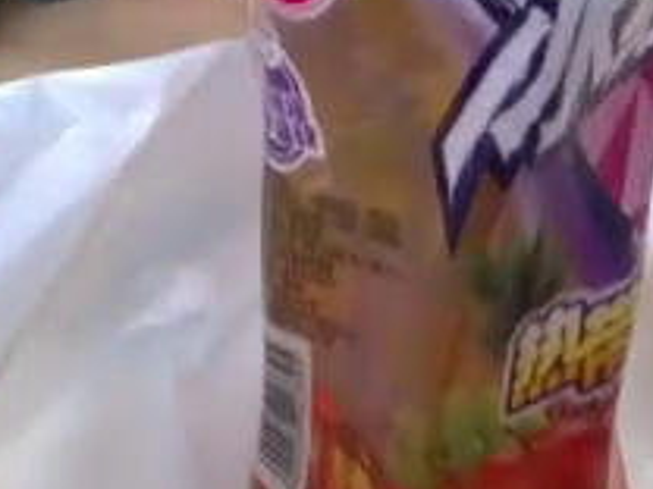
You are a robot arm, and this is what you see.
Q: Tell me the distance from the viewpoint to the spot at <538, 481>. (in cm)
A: 14.4 cm
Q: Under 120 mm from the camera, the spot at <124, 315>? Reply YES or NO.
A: NO
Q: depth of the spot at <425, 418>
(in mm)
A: 138 mm
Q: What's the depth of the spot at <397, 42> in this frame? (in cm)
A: 10.9 cm
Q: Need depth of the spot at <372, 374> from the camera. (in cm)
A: 13.8 cm
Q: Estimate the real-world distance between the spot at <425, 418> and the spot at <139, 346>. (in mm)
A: 51 mm
